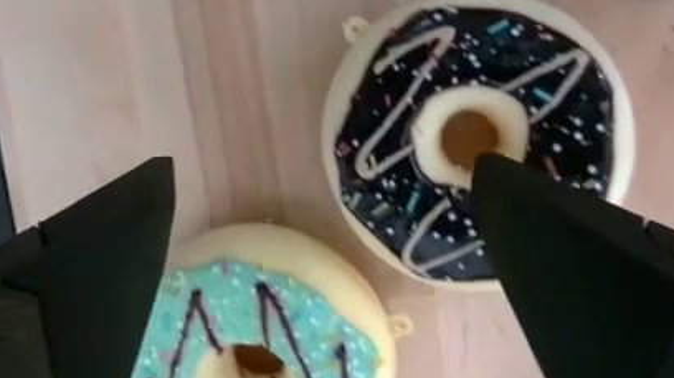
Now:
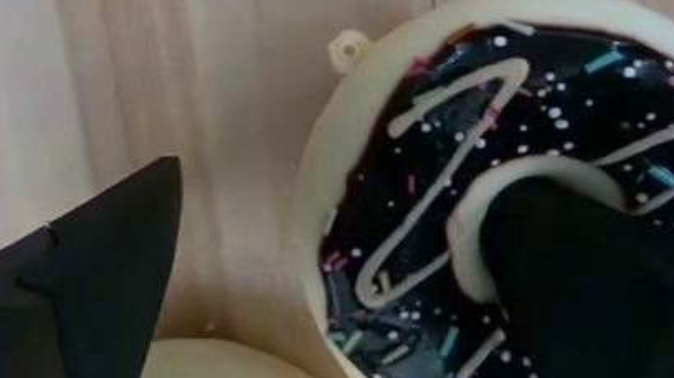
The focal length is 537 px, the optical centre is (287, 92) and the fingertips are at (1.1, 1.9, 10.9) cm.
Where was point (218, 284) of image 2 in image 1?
[275, 196]
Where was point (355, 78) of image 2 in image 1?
[358, 44]
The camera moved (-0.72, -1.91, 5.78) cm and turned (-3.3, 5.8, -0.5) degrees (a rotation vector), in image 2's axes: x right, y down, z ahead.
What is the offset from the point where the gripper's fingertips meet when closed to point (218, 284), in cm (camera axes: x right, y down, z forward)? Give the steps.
Match in image 1: (275, 196)
Lens distortion: small
With the camera's turn undone = (275, 196) rotated by (3.3, -5.8, 0.5) degrees = (220, 165)
Shift in y = 165 − 284 = -119 px
Pixels from centre = 165 − 92 = 73 px
Depth = (focal length × move down − pixels from centre × move ahead) / shift = (537 × (-1.91) − 73 × 5.78) / (-119) = (-1025.67 − 421.94) / (-119) = -1447.61 / (-119) = 12.2 cm
Right of the camera = (x − centre x) × depth / focal length = (218 − 287) × 12.2 / 537 = -1.6 cm
Down from the camera = (y − centre y) × depth / focal length = (284 − 92) × 12.2 / 537 = 4.4 cm
Offset = (right, down, depth) − fingertips = (-1.6, 4.4, 12.2) − (1.1, 1.9, 10.9) = (-2.7, 2.5, 1.3) cm
Between the fingers? no
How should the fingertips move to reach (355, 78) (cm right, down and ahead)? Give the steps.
Match in image 1: (358, 44)
Lens distortion: small
With the camera's turn undone = (358, 44) rotated by (3.3, -5.8, 0.5) degrees = (304, 14)
Shift in y = 14 − 78 = -64 px
Pixels from centre = 14 − 92 = -78 px
Depth = (focal length × move down − pixels from centre × move ahead) / shift = (537 × (-1.91) − (-78) × 5.78) / (-64) = (-1025.67 − (-450.84)) / (-64) = -574.83 / (-64) = 9.0 cm
Right of the camera = (x − centre x) × depth / focal length = (355 − 287) × 9.0 / 537 = 1.1 cm
Down from the camera = (y − centre y) × depth / focal length = (78 − 92) × 9.0 / 537 = -0.2 cm
Offset = (right, down, depth) − fingertips = (1.1, -0.2, 9.0) − (1.1, 1.9, 10.9) = (0.0, -2.1, -1.9) cm
Between the fingers? no
